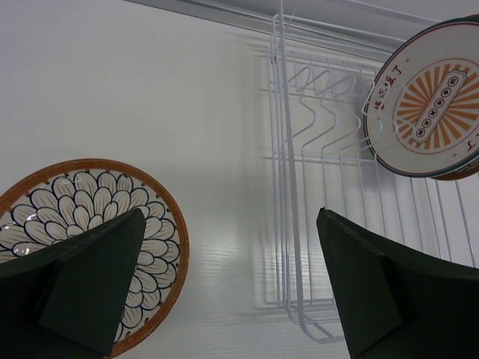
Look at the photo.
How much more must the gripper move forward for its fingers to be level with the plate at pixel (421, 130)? 0.218 m
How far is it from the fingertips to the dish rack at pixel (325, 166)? 0.320 m
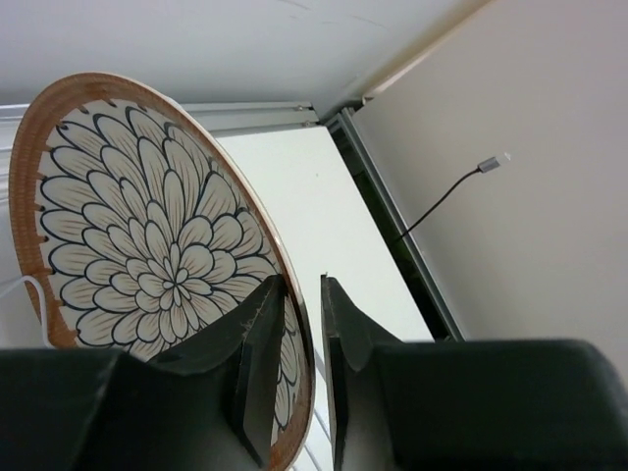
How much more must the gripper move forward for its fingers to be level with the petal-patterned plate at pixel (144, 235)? 0.050 m
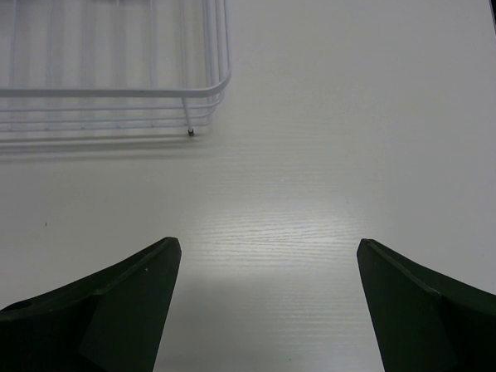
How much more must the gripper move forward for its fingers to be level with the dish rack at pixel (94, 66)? 0.231 m
